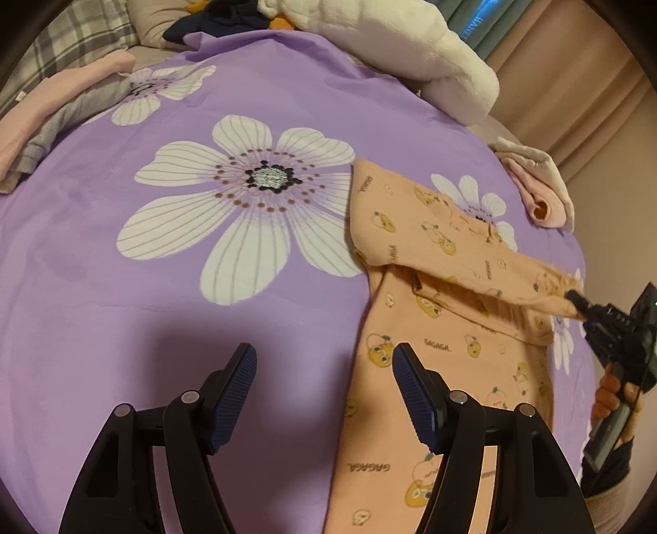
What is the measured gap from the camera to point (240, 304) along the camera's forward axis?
6.07 inches

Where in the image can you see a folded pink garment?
[538, 193]

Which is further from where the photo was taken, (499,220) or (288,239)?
(499,220)

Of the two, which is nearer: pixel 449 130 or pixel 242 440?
pixel 242 440

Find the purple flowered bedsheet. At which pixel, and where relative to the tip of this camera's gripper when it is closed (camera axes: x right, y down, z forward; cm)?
[123,288], offset (-13.1, -3.1, -0.6)

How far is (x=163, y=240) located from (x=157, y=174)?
0.07 metres

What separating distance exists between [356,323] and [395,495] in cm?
13.2

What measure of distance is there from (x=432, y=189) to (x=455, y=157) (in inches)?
6.11

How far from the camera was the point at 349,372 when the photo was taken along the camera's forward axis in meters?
0.16

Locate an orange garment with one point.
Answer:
(418, 347)

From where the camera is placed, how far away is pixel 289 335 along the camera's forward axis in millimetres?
157

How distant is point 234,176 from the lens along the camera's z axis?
0.20m

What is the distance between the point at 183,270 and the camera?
0.486ft

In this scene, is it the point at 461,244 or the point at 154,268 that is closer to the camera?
the point at 154,268

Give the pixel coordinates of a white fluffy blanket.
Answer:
(411, 54)

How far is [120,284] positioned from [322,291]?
0.470 feet

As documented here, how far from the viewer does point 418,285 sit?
219mm

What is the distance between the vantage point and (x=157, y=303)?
0.13m

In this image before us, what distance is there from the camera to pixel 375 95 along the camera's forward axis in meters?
0.36

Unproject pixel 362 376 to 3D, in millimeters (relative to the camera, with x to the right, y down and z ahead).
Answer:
(23, 61, 155)

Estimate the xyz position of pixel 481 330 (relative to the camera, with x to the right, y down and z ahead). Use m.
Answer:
(0.166, 0.051, 0.236)
